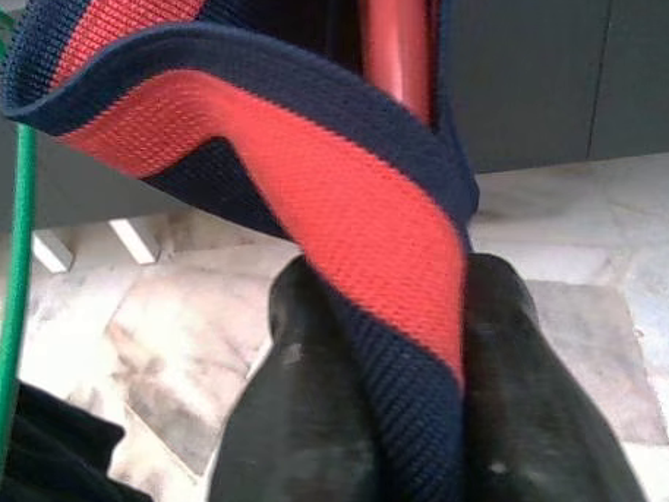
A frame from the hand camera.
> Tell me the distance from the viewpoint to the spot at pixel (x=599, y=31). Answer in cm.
61.4cm.
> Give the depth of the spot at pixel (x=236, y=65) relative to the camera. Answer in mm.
62mm.
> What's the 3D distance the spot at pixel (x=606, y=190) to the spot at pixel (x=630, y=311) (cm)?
25.4cm.
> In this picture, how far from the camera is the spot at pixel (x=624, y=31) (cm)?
61.2cm.
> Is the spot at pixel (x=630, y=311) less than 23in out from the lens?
No.
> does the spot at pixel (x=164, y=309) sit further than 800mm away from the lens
Yes.
